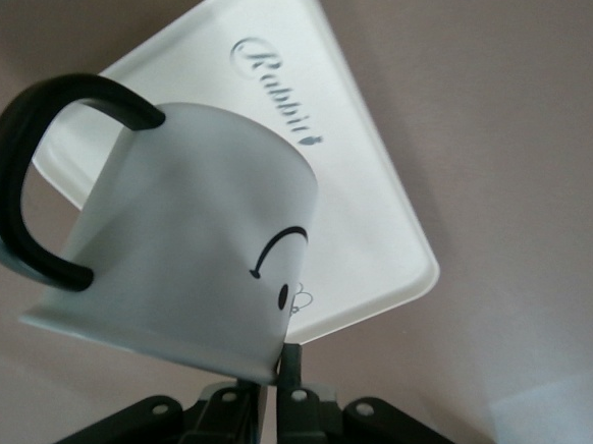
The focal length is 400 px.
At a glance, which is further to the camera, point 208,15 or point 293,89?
point 293,89

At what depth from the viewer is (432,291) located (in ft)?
1.284

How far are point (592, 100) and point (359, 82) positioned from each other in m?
0.175

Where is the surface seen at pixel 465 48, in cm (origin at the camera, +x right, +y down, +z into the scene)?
(11.1, -11.4, 26.0)

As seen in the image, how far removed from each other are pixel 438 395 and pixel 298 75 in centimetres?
44.5

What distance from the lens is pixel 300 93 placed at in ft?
0.877

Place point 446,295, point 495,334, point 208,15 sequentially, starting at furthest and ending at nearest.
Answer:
point 495,334 → point 446,295 → point 208,15

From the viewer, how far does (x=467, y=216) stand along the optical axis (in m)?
0.340

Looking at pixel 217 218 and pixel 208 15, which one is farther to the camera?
pixel 208 15

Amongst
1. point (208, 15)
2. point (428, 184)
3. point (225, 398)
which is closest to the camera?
point (225, 398)

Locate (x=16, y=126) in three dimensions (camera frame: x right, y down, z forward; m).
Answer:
(-0.059, -0.020, 0.084)

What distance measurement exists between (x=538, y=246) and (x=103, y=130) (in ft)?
1.254

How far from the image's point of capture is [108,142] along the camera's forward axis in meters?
0.277

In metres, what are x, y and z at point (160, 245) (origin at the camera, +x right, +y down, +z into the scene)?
(-0.037, 0.007, 0.107)

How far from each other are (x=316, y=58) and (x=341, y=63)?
17 mm

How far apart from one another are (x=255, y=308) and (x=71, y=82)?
0.075 metres

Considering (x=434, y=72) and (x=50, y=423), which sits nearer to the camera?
(x=434, y=72)

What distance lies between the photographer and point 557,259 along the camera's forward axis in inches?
14.81

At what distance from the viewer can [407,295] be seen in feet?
1.245

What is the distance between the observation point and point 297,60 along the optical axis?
255 millimetres

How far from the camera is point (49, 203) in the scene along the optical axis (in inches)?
12.03

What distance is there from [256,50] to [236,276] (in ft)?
0.600

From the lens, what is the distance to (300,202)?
0.138 m
